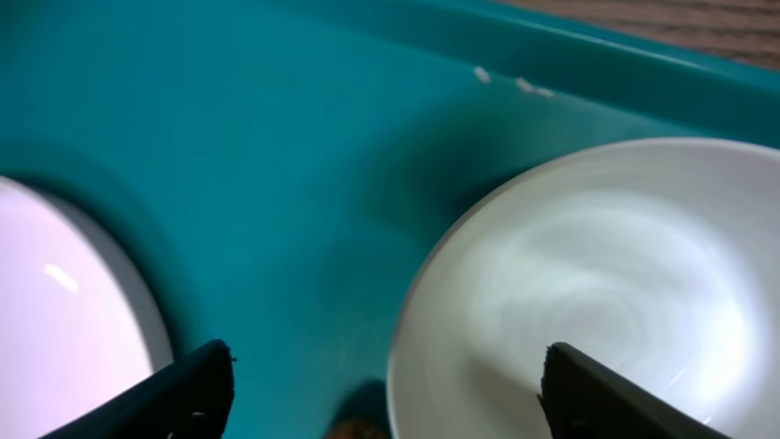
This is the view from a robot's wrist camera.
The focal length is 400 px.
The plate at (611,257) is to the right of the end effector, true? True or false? True
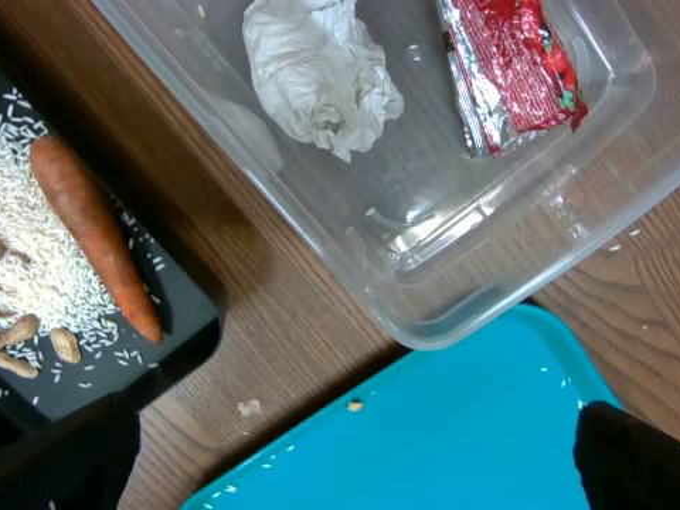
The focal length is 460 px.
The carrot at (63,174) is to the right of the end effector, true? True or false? False
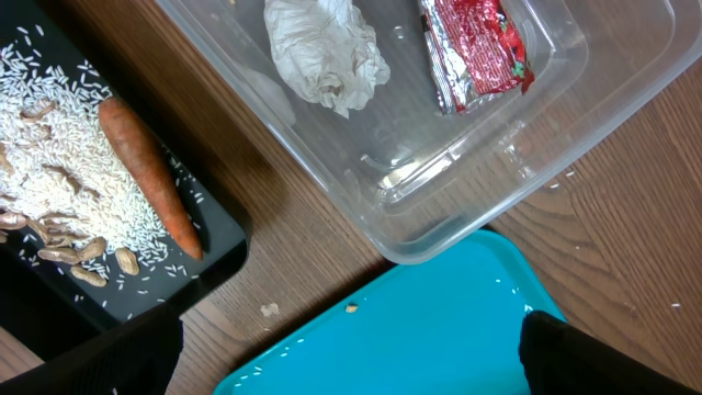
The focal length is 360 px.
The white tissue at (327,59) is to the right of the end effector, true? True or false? False
